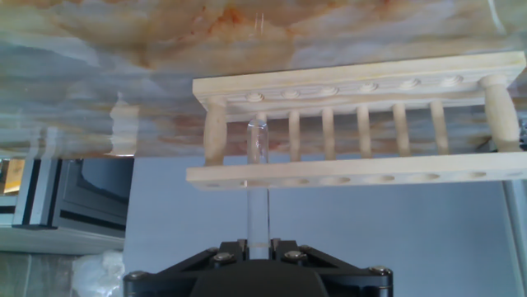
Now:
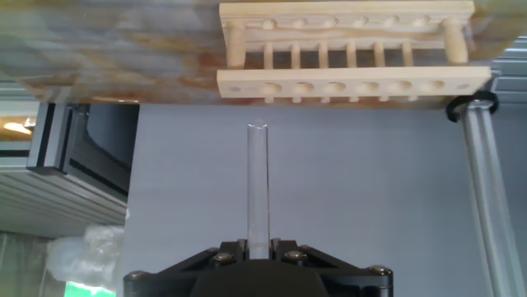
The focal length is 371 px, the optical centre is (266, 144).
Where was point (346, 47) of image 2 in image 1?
[356, 111]
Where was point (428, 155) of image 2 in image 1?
[467, 193]
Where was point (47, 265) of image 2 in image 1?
[73, 283]
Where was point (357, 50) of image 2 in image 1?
[371, 114]
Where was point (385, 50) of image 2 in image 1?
[408, 111]
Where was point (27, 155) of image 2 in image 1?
[13, 212]
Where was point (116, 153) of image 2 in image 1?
[120, 192]
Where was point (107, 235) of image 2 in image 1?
[122, 262]
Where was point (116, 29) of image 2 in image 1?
[68, 100]
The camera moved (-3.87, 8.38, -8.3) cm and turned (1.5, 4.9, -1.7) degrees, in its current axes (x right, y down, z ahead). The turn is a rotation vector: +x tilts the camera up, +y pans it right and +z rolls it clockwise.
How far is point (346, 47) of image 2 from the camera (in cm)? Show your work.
In image 1: (356, 111)
Lens distortion: small
With the camera's turn undone = (356, 111) rotated by (-1.5, -4.9, 1.7) degrees = (324, 123)
Disparity in y = 123 − 47 = 76 px
Pixels from centre = 123 − 144 = -21 px
Depth = (focal length × move down − pixels from centre × move ahead) / disparity = (371 × 8.38 − (-21) × (-8.3)) / 76 = (3108.98 − 174.3) / 76 = 2934.68 / 76 = 38.6 cm
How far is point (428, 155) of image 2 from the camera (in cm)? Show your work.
In image 1: (467, 193)
Lens distortion: small
With the camera's turn undone = (467, 193) rotated by (-1.5, -4.9, 1.7) degrees = (427, 206)
Disparity in y = 206 − 155 = 51 px
Pixels from centre = 206 − 144 = 62 px
Depth = (focal length × move down − pixels from centre × move ahead) / disparity = (371 × 8.38 − 62 × (-8.3)) / 51 = (3108.98 − (-514.6)) / 51 = 3623.58 / 51 = 71.1 cm
